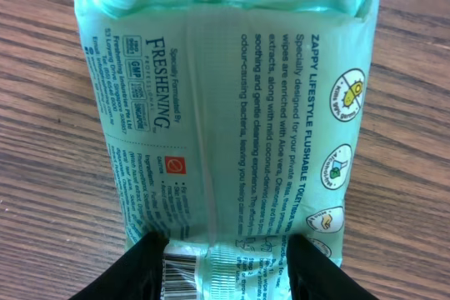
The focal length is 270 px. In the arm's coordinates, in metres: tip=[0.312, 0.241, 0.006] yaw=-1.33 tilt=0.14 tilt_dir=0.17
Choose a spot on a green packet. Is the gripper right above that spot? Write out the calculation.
Green packet: pixel (229, 78)
Going straight down, the gripper lands at: (231, 248)
Error right in the image ≈ 0.000 m
Error up in the image ≈ 0.058 m
Image right, in the arm's axes = (cos(yaw), sin(yaw)) = (cos(-1.33), sin(-1.33)) = (0.238, -0.971)
Image up, in the arm's axes = (-sin(yaw), cos(yaw)) = (0.971, 0.238)
Move = error right × image right + error up × image up = 0.000 × (0.238, -0.971) + 0.058 × (0.971, 0.238) = (0.056, 0.014) m
Target = tip + move = (0.312, 0.241) + (0.056, 0.014) = (0.368, 0.255) m
Length of the move = √(0.056² + 0.014²) = 0.058 m
Lined up (within 0.02 m)? 0.058 ≥ 0.02, so no
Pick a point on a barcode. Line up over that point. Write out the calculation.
Barcode: pixel (176, 270)
Going straight down, the gripper lands at: (231, 248)
Error right in the image ≈ -0.019 m
Error up in the image ≈ -0.006 m
Image right, in the arm's axes = (cos(yaw), sin(yaw)) = (cos(-1.33), sin(-1.33)) = (0.238, -0.971)
Image up, in the arm's axes = (-sin(yaw), cos(yaw)) = (0.971, 0.238)
Move = error right × image right + error up × image up = -0.019 × (0.238, -0.971) + (-0.006) × (0.971, 0.238) = (-0.010, 0.017) m
Target = tip + move = (0.312, 0.241) + (-0.010, 0.017) = (0.302, 0.258) m
Length of the move = √((-0.010)² + 0.017²) = 0.01972 m
Already lined up (within 0.02 m)? 0.01972 < 0.02, so yes
